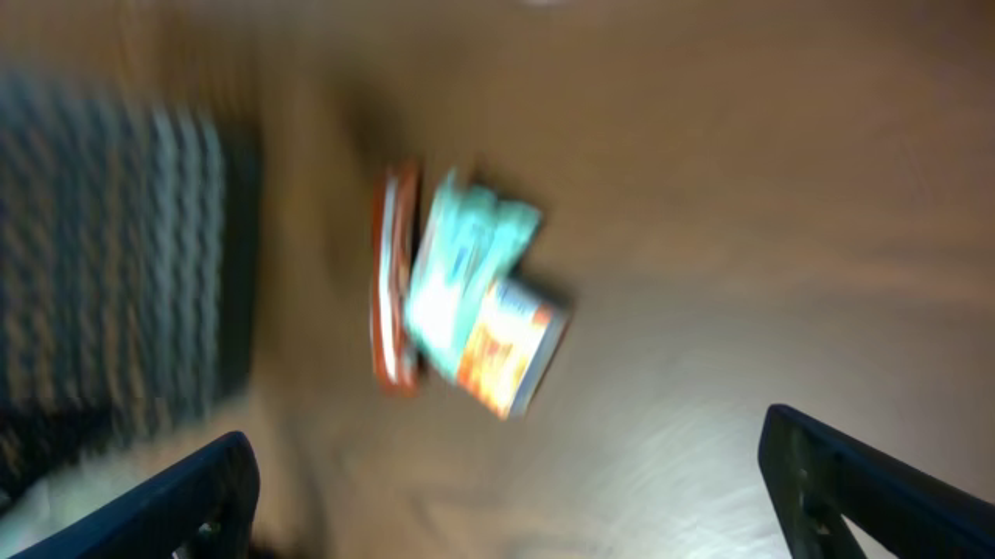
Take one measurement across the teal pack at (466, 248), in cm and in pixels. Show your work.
True size ~ 12.5 cm
Edge pixels: (418, 345), (494, 194)
Size in the image = sqrt((494 - 418)**2 + (345 - 194)**2) = 169 px
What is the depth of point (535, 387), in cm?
34.8
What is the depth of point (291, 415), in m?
0.543
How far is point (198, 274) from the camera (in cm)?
51.3
